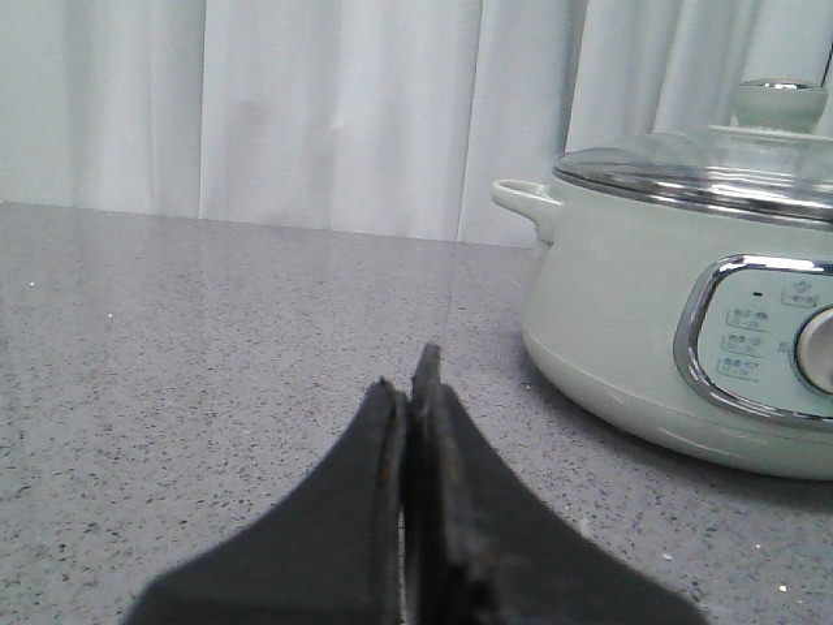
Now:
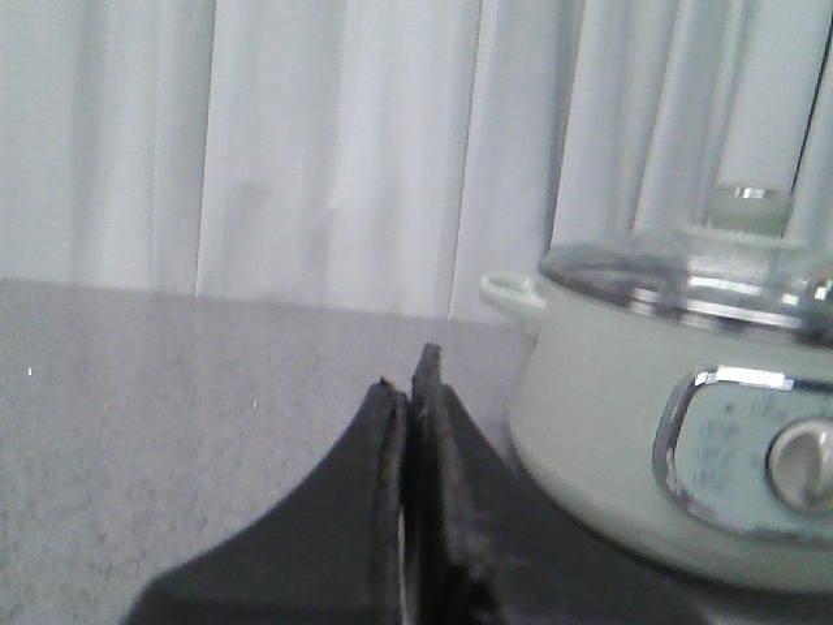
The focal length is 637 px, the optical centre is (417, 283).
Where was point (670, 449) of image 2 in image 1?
[693, 339]
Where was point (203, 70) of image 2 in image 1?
out of view
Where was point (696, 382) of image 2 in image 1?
[723, 268]
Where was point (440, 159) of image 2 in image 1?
[448, 74]
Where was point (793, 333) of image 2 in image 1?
[828, 214]
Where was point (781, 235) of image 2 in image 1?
[812, 131]
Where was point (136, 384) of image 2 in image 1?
[141, 297]
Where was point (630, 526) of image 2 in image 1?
[648, 419]
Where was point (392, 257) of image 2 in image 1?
[398, 179]
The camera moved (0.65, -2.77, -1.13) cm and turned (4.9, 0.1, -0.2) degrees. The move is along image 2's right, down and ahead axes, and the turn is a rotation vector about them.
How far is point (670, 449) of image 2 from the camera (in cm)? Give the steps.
Same point in image 1: (693, 339)
Lens distortion: small
Without the rotation = (693, 339) rotated by (-4.9, -0.1, 0.2) degrees = (695, 395)
Shift in y = 395 - 449 = -54 px
Pixels from centre = 395 - 283 = 112 px
Depth = (focal length * move down - pixels from centre * move ahead) / shift = (637 * (-2.77) - 112 * (-1.13)) / (-54) = (-1764.49 - (-126.56)) / (-54) = -1637.93 / (-54) = 30.3 cm
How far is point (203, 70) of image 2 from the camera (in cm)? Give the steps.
Same point in image 1: out of view, so can't triangulate
Estimated depth ≈ 73.0 cm
